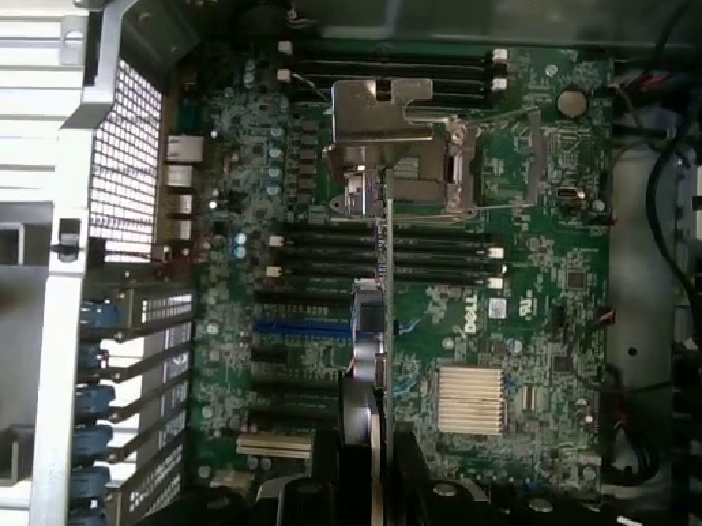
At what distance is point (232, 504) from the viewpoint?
0.095 m

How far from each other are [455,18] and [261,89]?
0.142 m

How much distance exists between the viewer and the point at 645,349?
378 millimetres

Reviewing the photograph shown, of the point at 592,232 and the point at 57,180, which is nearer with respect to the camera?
the point at 57,180

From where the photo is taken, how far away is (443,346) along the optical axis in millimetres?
377

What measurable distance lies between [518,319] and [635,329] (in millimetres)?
81

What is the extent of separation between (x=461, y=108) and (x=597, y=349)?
192 millimetres

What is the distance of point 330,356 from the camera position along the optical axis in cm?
37.8

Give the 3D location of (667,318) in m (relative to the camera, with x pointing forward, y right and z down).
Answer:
(0.376, 0.216, 0.038)

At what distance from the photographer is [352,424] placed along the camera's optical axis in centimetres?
12.7

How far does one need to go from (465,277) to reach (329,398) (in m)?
0.127

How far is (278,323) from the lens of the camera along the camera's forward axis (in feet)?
1.241

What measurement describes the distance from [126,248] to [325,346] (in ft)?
0.508

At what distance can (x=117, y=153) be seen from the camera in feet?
0.882

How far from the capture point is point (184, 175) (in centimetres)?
35.1

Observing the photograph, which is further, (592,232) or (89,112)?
(592,232)

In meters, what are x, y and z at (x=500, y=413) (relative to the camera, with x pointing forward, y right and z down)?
(0.372, 0.102, 0.102)

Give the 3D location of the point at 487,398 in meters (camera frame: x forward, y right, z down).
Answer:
(0.369, 0.092, 0.091)

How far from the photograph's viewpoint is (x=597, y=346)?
0.376 meters

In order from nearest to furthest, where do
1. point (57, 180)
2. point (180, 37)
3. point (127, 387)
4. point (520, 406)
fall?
point (57, 180)
point (127, 387)
point (180, 37)
point (520, 406)

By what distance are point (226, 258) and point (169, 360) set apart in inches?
3.28

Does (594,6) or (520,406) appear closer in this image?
(594,6)

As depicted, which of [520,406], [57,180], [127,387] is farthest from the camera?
[520,406]
